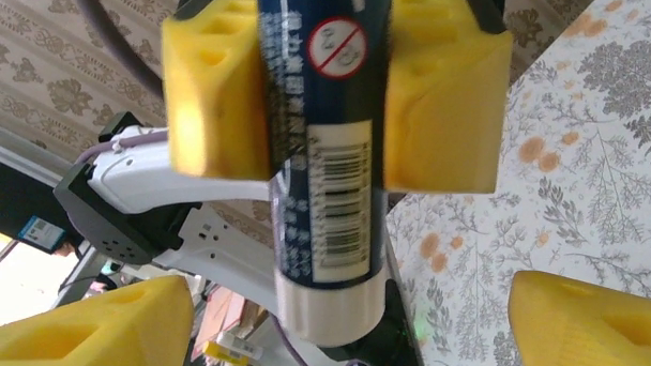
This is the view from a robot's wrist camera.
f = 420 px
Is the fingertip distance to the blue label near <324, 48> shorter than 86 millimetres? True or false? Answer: true
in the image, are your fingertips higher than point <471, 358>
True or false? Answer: true
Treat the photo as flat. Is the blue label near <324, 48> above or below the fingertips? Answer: above
